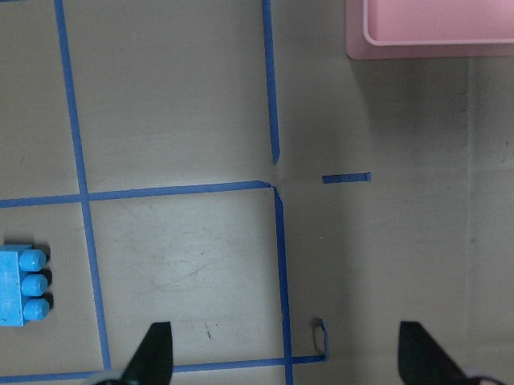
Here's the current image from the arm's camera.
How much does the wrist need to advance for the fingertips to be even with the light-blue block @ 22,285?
0.278 m
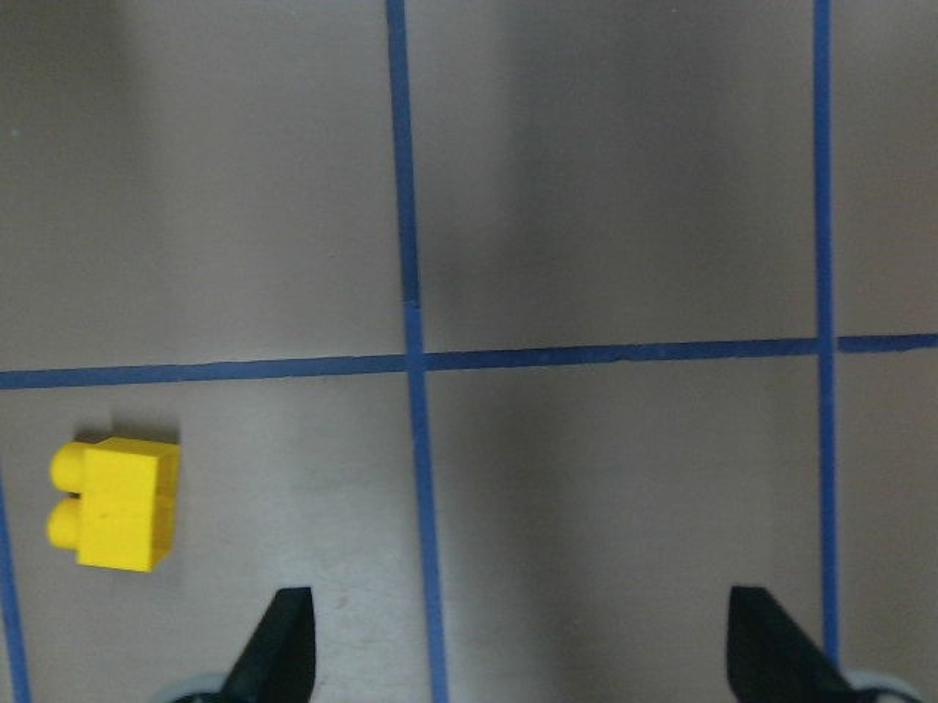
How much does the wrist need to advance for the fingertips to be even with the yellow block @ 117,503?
0.186 m
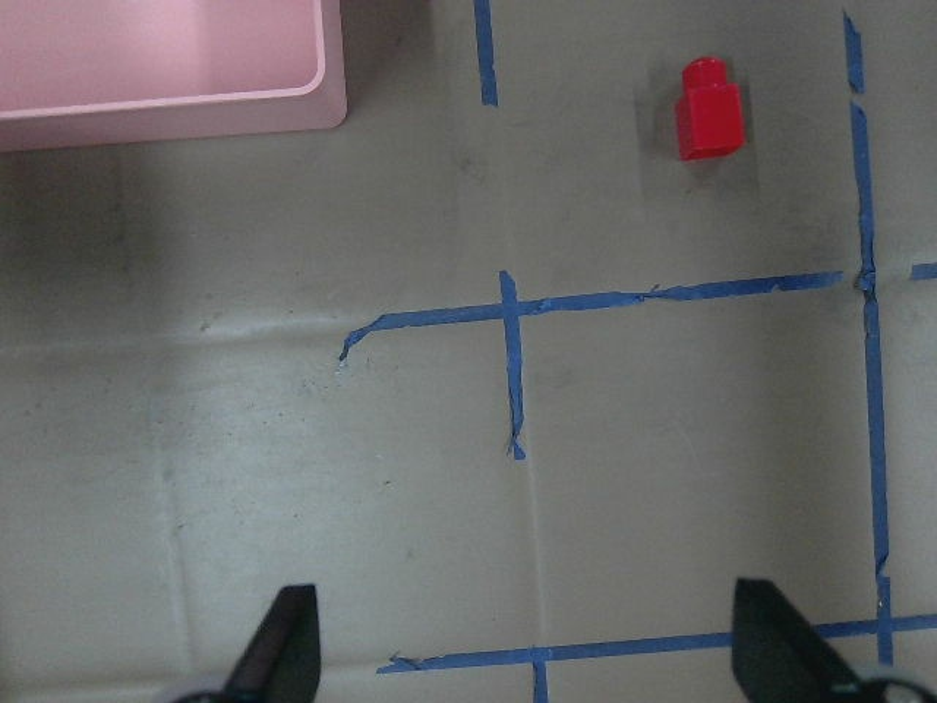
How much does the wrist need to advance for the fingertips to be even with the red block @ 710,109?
0.276 m
